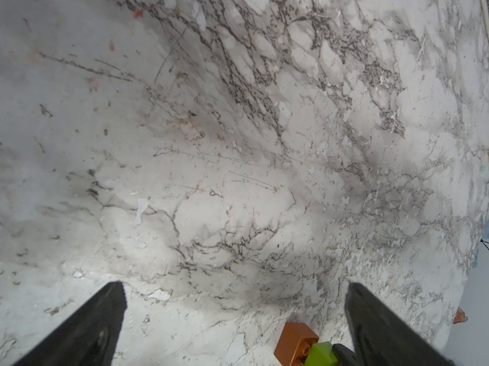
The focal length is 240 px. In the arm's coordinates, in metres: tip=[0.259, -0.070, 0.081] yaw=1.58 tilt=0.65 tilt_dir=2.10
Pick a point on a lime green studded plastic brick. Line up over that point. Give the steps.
Lime green studded plastic brick: at (323, 347)
Spot straight below the gripper: (171, 227)
Error right in the image: about 0.125 m
Error up in the image: about -0.129 m
Image right, in the arm's axes = (cos(yaw), sin(yaw)) = (cos(1.58), sin(1.58)) = (-0.009, 1.000)
Image up, in the arm's axes = (-sin(yaw), cos(yaw)) = (-1.000, -0.009)
Move = error right * image right + error up * image up = 0.125 * (-0.009, 1.000) + (-0.129) * (-1.000, -0.009) = (0.128, 0.126) m
New position = tip + move = (0.259, -0.070) + (0.128, 0.126) = (0.387, 0.056) m
Distance to move = sqrt(0.128^2 + 0.126^2) = 0.180 m
Lined up before moving (within 0.02 m)? 0.180 >= 0.02, so no
